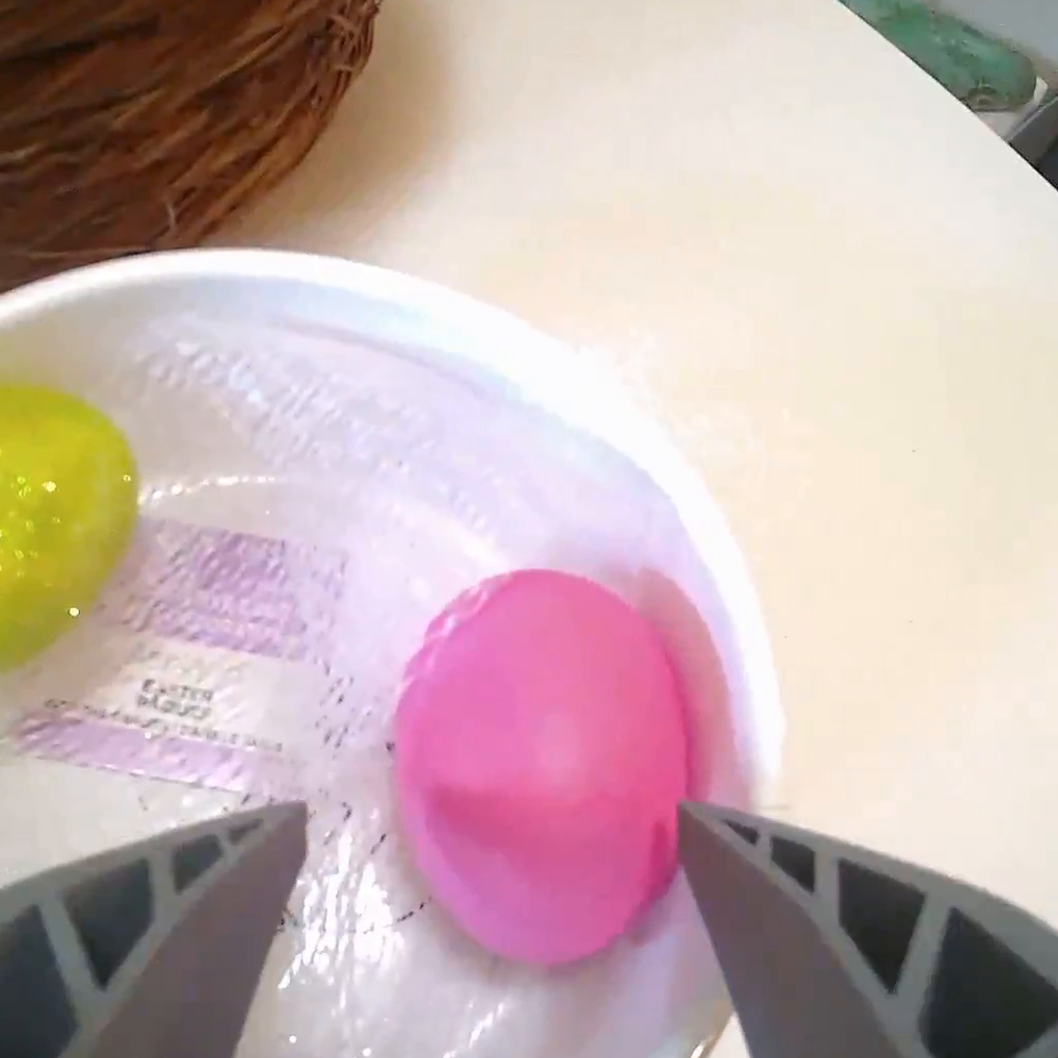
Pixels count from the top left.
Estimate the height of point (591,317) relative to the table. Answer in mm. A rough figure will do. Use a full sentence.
Relative to the table, the height of point (591,317) is 0 mm.
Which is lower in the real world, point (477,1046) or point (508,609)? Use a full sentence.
The one that's lower is point (477,1046).
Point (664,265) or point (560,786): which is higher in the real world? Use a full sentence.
The one that's higher is point (560,786).
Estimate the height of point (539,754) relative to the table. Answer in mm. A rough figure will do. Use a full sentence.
Point (539,754) is 52 mm above the table.
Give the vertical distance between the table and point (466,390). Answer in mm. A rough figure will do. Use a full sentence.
Measured up from the table, point (466,390) is at 45 mm.
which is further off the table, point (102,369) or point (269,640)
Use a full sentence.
Of point (102,369) and point (269,640), point (102,369) is higher.
